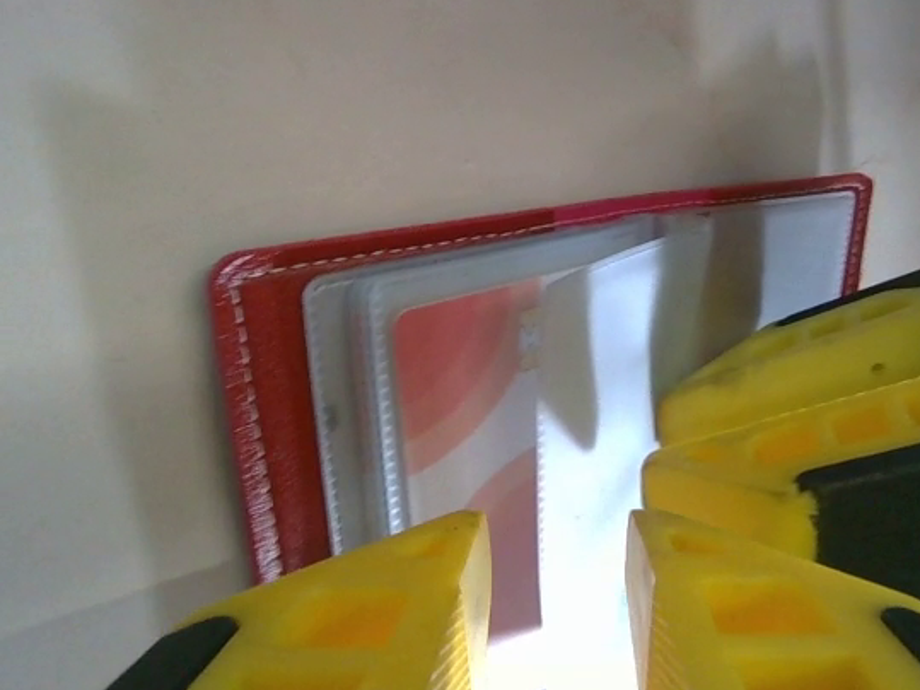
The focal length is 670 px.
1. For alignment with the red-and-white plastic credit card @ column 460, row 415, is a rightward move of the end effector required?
nope
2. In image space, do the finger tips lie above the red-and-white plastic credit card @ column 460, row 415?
nope
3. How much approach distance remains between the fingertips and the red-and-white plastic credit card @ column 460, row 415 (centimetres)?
2.0
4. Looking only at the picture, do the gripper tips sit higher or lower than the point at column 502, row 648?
higher
